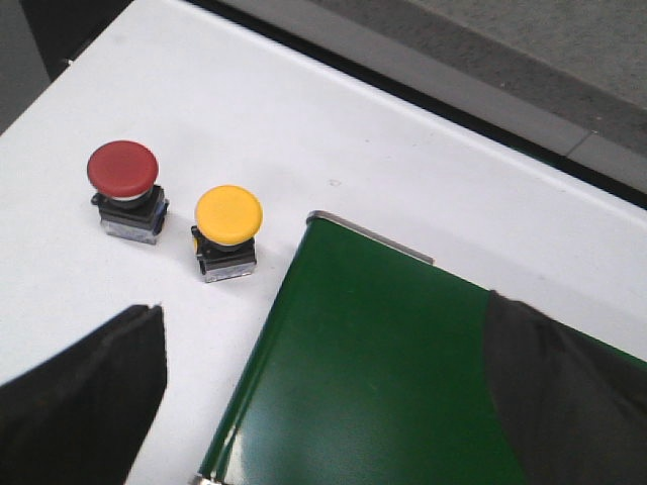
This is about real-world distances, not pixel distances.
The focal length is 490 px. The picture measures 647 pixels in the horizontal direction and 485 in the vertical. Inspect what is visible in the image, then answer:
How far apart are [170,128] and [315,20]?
0.514 ft

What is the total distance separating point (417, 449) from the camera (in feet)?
0.830

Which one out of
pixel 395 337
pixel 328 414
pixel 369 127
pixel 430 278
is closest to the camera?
pixel 328 414

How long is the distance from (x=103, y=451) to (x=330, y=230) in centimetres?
21.8

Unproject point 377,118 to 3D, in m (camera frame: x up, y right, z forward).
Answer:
(0.089, 0.047, 0.438)

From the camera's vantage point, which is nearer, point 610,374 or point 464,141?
point 610,374

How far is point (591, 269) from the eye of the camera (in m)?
0.412

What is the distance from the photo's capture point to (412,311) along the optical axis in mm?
287

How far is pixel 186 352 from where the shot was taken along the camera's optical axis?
313 millimetres

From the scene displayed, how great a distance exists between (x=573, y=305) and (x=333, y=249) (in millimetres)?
220

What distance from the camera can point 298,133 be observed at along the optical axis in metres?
0.411

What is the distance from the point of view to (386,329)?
27.9 centimetres

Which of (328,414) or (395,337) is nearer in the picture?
(328,414)

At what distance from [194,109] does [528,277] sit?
0.297 m

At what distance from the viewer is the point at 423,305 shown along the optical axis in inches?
11.41

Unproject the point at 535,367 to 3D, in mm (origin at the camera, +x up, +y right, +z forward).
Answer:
(-29, 41, 98)

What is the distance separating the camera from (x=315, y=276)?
0.283 metres

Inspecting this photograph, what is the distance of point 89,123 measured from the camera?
372mm

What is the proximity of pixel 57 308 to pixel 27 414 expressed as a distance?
10.74 inches

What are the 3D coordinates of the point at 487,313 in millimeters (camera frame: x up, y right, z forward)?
(-23, 40, 122)

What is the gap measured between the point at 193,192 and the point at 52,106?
12.5 cm

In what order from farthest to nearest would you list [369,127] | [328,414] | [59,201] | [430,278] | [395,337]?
[369,127] > [59,201] > [430,278] > [395,337] > [328,414]
